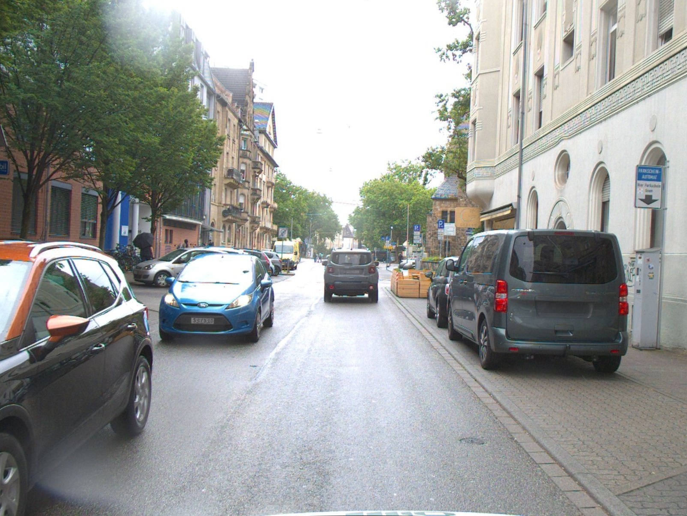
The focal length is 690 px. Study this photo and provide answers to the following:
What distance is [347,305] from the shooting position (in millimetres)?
21245

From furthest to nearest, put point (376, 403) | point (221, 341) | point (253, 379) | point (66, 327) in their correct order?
point (221, 341) → point (253, 379) → point (376, 403) → point (66, 327)

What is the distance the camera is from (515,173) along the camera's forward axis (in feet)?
83.1

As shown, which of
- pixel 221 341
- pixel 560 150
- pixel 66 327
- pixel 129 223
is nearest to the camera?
pixel 66 327

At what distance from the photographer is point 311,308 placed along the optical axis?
64.2 ft

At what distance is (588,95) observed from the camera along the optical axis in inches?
694

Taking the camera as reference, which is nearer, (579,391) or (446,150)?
(579,391)

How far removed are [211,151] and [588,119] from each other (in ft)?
77.4

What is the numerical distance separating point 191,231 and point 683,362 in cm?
5399

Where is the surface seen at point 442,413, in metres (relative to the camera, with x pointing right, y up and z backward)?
(0.98, -1.46, -6.82)

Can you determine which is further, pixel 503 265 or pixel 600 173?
pixel 600 173

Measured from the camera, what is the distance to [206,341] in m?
11.5

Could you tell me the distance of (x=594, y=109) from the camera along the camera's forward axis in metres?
17.1

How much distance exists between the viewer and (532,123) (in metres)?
23.3

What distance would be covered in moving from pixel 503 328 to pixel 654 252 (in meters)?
6.74

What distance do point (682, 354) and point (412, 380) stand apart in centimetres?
556

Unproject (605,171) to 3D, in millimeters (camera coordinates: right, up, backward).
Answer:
(6383, 2016, -16730)

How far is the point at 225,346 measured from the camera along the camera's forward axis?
457 inches

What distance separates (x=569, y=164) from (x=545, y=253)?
1205cm

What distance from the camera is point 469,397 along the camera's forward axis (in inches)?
300

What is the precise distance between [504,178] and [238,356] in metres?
18.9

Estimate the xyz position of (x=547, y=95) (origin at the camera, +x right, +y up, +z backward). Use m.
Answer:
(6.37, 4.81, -21.41)

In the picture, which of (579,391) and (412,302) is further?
(412,302)
